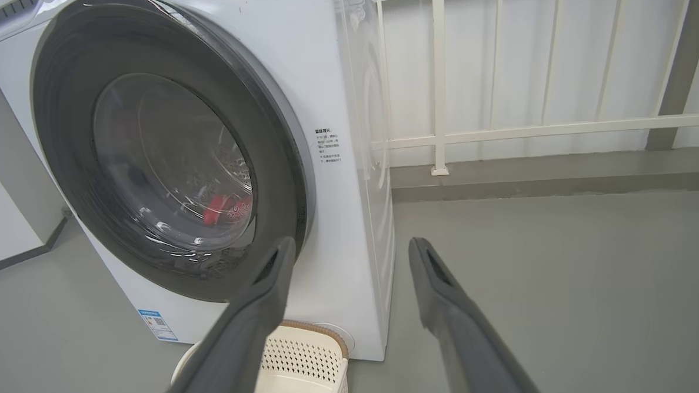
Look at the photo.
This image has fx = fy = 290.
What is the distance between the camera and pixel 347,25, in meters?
About 0.38 meters.
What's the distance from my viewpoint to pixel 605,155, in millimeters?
About 1278 millimeters.
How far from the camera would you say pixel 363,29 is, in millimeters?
About 494 millimeters.
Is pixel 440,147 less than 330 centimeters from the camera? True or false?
True.
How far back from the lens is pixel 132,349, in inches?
About 29 inches.
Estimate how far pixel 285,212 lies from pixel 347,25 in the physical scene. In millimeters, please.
About 255 millimeters.
